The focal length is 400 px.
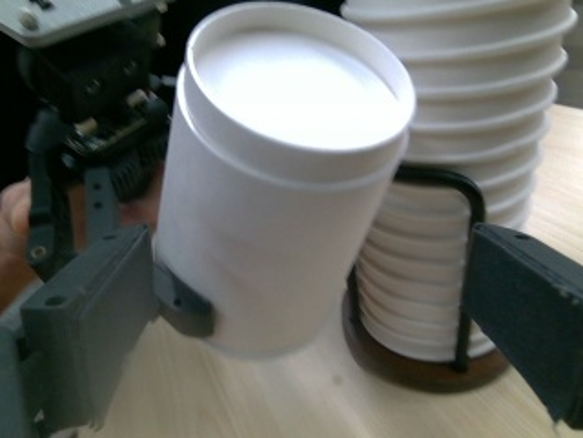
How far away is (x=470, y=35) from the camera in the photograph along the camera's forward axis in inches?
5.33

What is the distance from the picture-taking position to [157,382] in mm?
252

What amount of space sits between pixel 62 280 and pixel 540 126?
6.94 inches

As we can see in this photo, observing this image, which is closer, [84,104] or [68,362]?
[68,362]

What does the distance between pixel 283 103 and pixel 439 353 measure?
0.576ft

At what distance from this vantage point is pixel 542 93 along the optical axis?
6.03 inches

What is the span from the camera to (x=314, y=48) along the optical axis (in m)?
0.112

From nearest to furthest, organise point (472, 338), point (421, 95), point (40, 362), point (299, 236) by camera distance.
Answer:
point (40, 362) → point (299, 236) → point (421, 95) → point (472, 338)

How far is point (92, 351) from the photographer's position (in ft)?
0.209

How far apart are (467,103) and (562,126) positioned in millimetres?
412

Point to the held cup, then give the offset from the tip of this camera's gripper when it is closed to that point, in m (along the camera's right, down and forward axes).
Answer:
(279, 183), offset (-0.006, -0.014, -0.024)

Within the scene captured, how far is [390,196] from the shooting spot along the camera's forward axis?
0.180 metres

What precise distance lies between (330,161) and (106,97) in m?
0.131

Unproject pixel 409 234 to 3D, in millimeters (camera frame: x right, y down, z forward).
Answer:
(54, 7, 184)

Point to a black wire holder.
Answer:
(478,208)

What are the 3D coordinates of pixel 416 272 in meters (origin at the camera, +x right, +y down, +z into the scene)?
(0.060, 0.026, 0.193)

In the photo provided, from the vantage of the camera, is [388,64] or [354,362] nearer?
[388,64]

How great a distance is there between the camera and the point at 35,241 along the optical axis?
0.454 ft

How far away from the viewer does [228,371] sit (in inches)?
9.88
